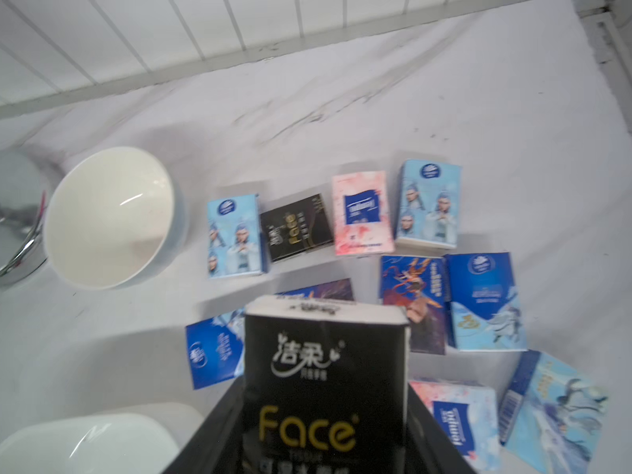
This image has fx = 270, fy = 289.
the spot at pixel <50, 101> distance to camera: 13.8 in
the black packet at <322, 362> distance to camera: 2.7 in
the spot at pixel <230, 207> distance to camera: 10.2 in
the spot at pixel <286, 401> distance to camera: 2.8 in
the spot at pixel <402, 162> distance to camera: 11.0 in
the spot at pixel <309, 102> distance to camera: 12.1 in
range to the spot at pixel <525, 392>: 7.9 in
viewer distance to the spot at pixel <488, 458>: 7.6 in
